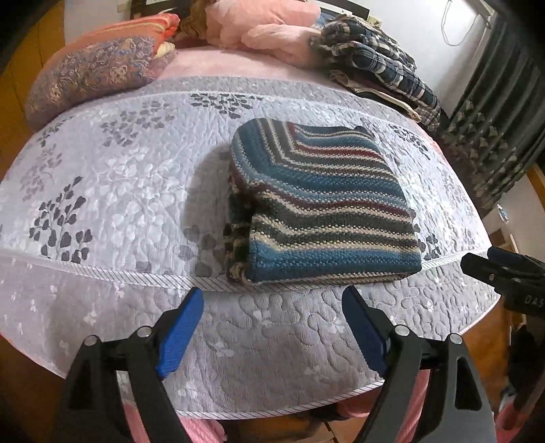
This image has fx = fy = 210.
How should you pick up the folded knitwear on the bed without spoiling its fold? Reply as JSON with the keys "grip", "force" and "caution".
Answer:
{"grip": "pinch all the folded layers together", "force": "gentle but firm", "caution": "avoid snagging the knit or catching the bedcover underneath"}
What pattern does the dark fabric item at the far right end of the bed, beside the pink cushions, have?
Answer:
It has a plaid pattern of light lines crossing on a dark background.
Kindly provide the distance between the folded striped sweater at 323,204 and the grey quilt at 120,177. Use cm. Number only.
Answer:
31.2
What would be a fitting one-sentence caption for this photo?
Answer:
A folded knit garment lies on a neatly covered bed with cushions at the far end.
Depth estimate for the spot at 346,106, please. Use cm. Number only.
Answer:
51.5
